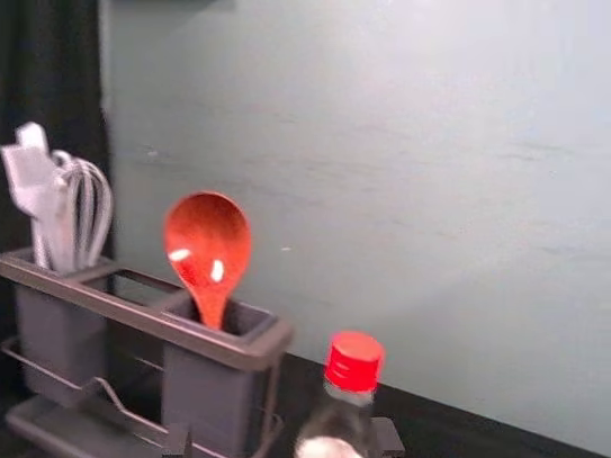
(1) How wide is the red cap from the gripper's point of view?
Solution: Approximately 1.1 in.
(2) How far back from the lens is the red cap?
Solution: Approximately 9.4 in.
